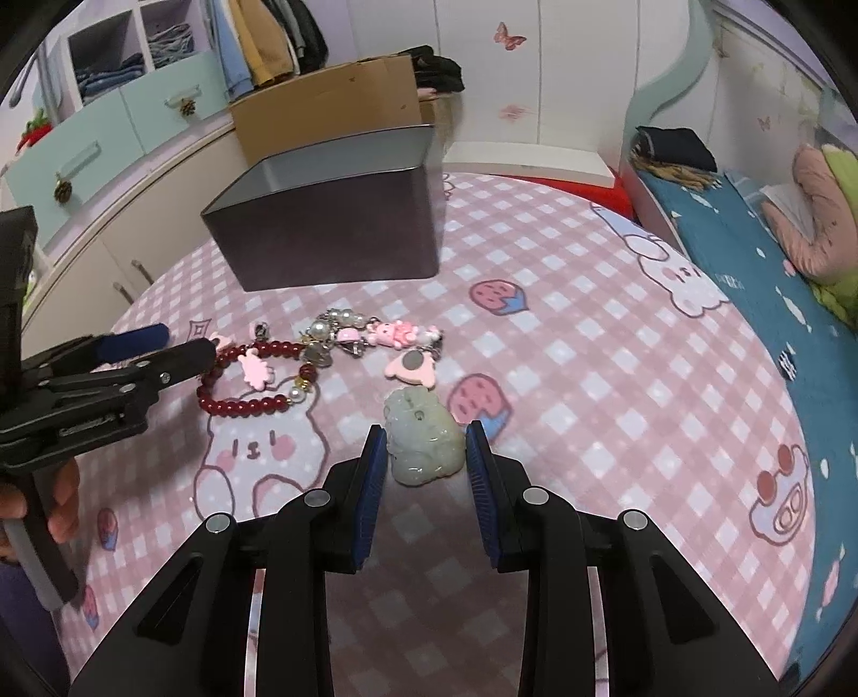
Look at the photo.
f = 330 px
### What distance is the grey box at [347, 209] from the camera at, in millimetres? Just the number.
156

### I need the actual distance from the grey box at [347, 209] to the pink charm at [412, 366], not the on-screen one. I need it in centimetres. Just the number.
8.7

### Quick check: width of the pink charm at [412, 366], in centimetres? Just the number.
2.1

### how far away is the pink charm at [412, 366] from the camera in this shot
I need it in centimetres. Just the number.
15.2

